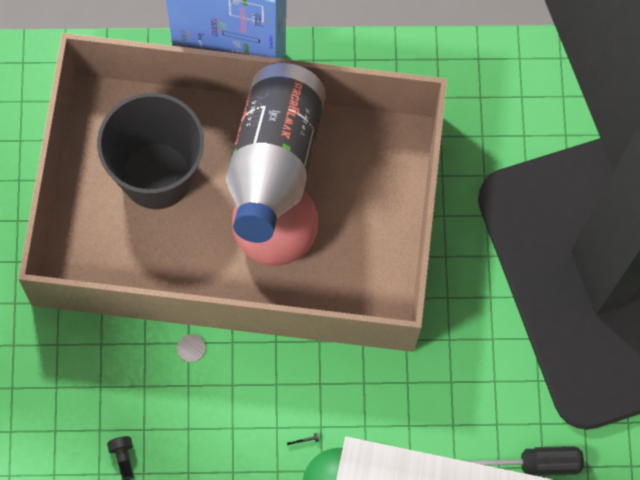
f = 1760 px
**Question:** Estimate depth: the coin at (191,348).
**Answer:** Roughly 137 centimetres

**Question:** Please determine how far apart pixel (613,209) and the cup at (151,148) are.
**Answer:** Roughly 38 centimetres

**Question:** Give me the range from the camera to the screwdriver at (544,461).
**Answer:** Roughly 133 centimetres

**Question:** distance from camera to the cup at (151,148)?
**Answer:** Roughly 141 centimetres

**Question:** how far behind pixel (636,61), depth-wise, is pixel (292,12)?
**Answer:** Roughly 115 centimetres

